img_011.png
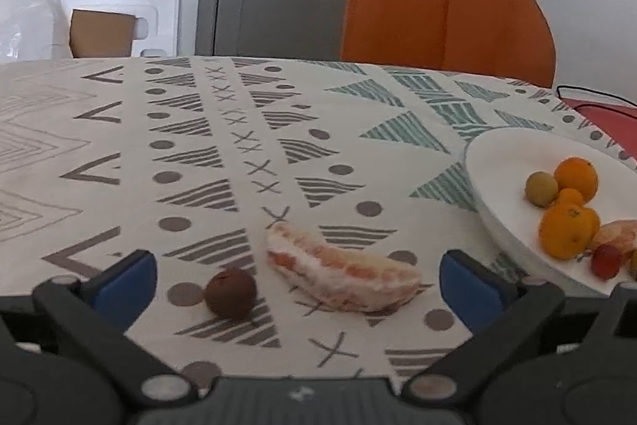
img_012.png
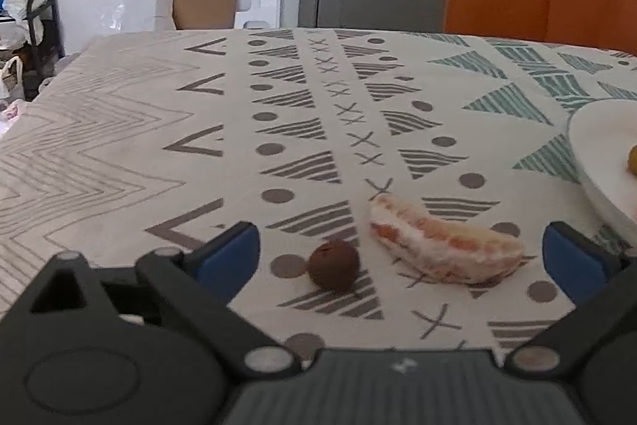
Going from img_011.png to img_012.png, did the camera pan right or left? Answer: Left
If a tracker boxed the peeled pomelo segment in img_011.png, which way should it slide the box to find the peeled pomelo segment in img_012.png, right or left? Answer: Right
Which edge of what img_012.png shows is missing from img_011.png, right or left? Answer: Left
